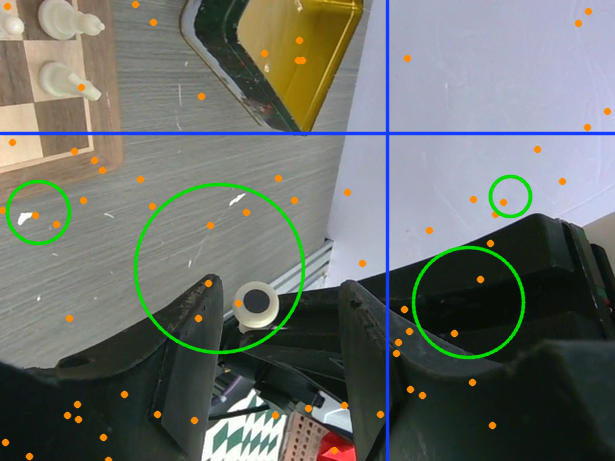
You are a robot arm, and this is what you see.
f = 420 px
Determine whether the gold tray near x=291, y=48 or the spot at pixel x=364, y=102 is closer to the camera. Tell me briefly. The gold tray near x=291, y=48, it seems.
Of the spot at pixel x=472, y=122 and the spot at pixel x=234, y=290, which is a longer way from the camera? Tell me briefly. The spot at pixel x=472, y=122.
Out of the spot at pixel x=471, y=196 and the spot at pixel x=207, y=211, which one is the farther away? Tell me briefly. Farther: the spot at pixel x=471, y=196
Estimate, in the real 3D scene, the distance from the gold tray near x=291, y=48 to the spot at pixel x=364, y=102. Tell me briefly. Somewhere around 24.6 cm.
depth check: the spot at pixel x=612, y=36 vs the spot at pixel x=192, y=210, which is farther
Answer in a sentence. I think the spot at pixel x=612, y=36.
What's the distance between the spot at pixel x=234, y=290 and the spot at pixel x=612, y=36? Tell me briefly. About 55.5 cm.
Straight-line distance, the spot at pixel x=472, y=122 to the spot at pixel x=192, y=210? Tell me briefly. Around 43.2 cm, point to point.
